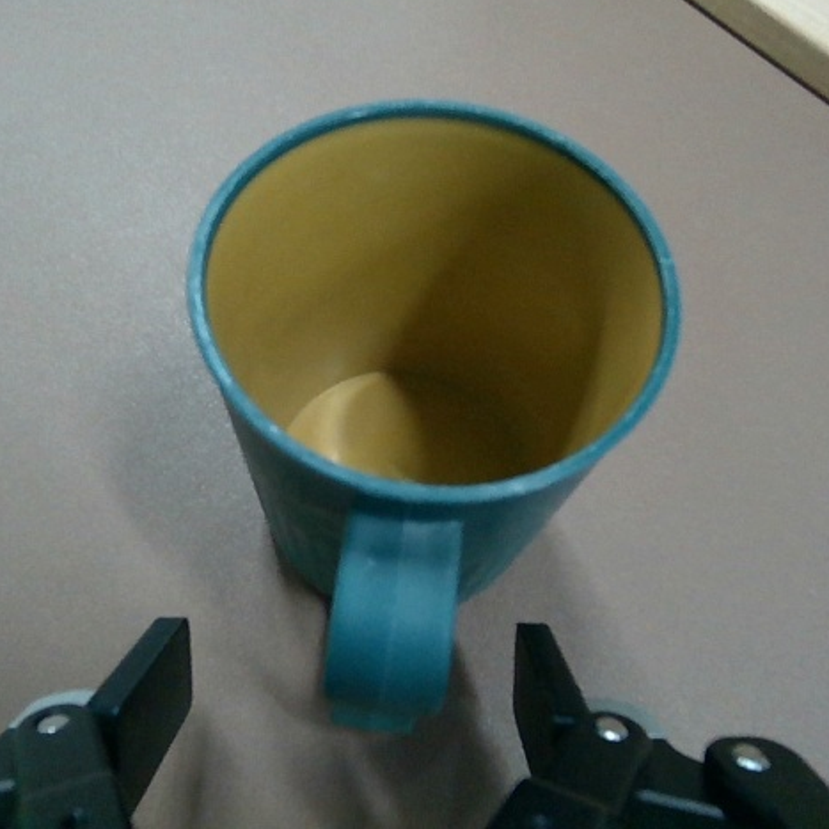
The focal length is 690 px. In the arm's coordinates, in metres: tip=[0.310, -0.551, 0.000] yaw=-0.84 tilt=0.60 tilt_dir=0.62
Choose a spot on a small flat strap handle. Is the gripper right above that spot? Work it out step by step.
Small flat strap handle: at (391, 618)
Spot straight below the gripper: (352, 670)
Gap right in the image ≈ 0.005 m
Gap up in the image ≈ -0.005 m, ignoring height (the point only appears above the landing spot because of the viewpoint)
Image right, in the arm's axes = (cos(yaw), sin(yaw)) = (cos(-0.84), sin(-0.84)) = (0.667, -0.745)
Image up, in the arm's axes = (-sin(yaw), cos(yaw)) = (0.745, 0.667)
Move = gap right × image right + gap up × image up = 0.005 × (0.667, -0.745) + (-0.005) × (0.745, 0.667) = (0.000, -0.007) m
Goal = tip + move = (0.310, -0.551) + (0.000, -0.007) = (0.310, -0.558) m
Length of the move = √(0.000² + (-0.007)²) = 0.007 m
Lined up (within 0.02 m)? 0.007 < 0.02, so yes
